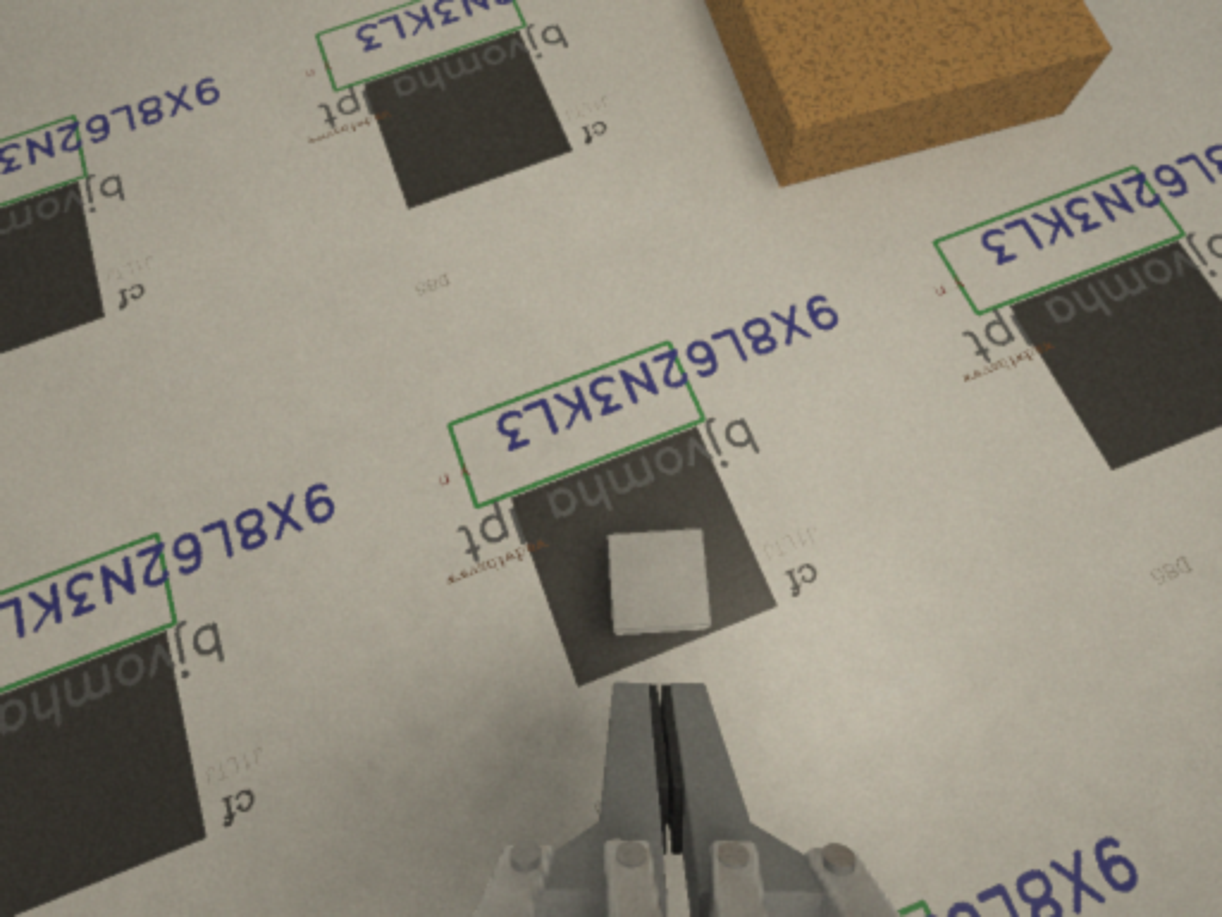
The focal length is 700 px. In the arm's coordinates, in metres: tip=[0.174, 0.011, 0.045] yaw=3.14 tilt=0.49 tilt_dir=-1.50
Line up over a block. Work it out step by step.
Block: at (659, 581)
Going straight down, the gripper lands at: (653, 695)
Gap right in the picture ≈ 0.001 m
Gap up in the picture ≈ 0.034 m
Picture right, in the arm's axes = (cos(yaw), sin(yaw)) = (cos(3.14), sin(3.14)) = (-1.000, 0.002)
Picture up, in the arm's axes = (-sin(yaw), cos(yaw)) = (-0.002, -1.000)
Move = gap right * picture right + gap up * picture up = 0.001 * (-1.000, 0.002) + 0.034 * (-0.002, -1.000) = (-0.001, -0.034) m
New position = tip + move = (0.174, 0.011) + (-0.001, -0.034) = (0.173, -0.023) m
Distance to move = sqrt((-0.001)^2 + (-0.034)^2) = 0.034 m
Lined up before the move (within 0.02 m)? 0.034 >= 0.02, so no
